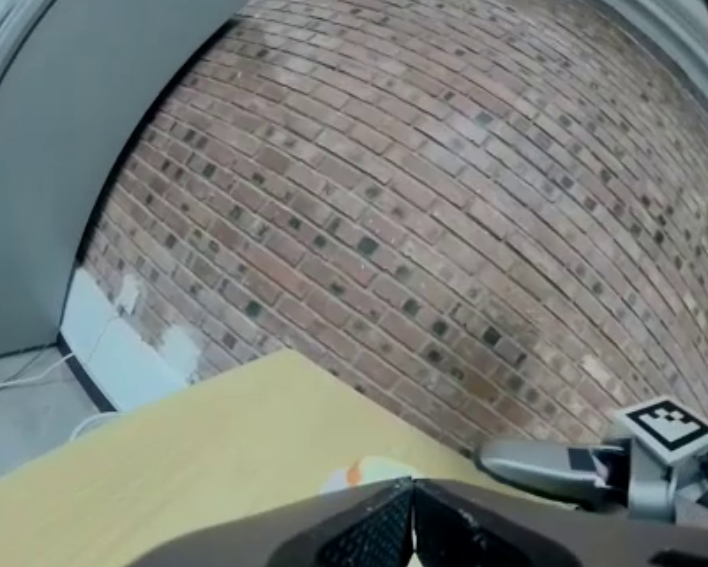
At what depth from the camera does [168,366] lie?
0.80m

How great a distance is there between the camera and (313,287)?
71.1 centimetres

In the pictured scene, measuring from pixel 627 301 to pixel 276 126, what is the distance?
1155mm

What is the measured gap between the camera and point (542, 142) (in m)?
0.62

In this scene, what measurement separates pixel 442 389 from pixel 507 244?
41.8 cm

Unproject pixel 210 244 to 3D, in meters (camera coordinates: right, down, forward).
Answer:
(-0.422, -0.124, 0.790)

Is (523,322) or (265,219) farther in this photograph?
(265,219)

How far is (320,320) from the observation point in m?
0.70

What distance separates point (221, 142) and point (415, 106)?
0.59m

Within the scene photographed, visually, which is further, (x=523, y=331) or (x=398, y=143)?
(x=398, y=143)

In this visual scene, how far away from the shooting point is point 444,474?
324 millimetres

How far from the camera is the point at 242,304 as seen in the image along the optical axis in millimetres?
751

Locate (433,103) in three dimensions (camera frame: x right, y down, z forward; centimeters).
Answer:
(19.8, -52.3, 69.7)

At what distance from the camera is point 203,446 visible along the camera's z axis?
188 millimetres

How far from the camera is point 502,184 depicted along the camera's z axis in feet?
2.09

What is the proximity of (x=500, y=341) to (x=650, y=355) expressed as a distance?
21.39 inches

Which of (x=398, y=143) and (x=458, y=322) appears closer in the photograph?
(x=458, y=322)

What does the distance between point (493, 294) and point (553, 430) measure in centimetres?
44.5

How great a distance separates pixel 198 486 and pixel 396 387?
559mm

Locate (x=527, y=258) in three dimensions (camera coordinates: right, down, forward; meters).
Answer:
(0.438, -0.082, 0.605)

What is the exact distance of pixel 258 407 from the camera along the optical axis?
0.28 m
